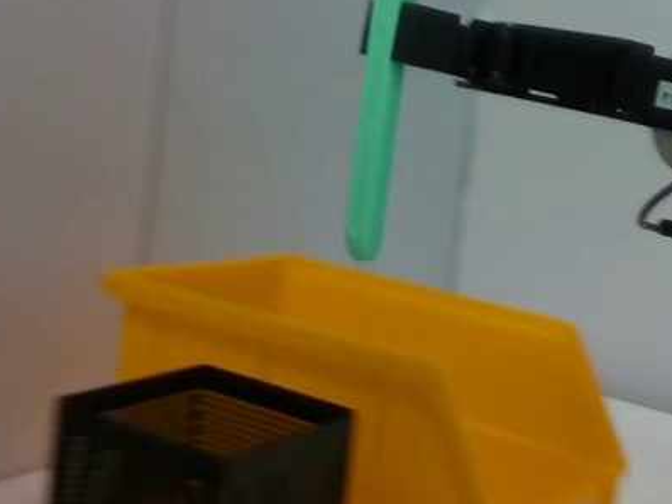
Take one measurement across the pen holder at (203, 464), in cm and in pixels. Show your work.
True size ≈ 9.4 cm
Edges: (55, 448), (349, 448)
Size in the image = 349 − 55 = 294 px
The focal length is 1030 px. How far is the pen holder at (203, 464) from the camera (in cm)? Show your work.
Distance = focal length × true size ÷ size in the image = 1030 × 9.4 ÷ 294 = 32.9 cm
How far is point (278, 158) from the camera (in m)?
0.695
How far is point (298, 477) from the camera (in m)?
0.329
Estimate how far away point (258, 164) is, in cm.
67.8
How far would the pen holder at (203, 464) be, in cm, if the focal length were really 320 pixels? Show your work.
Distance = focal length × true size ÷ size in the image = 320 × 9.4 ÷ 294 = 10.2 cm
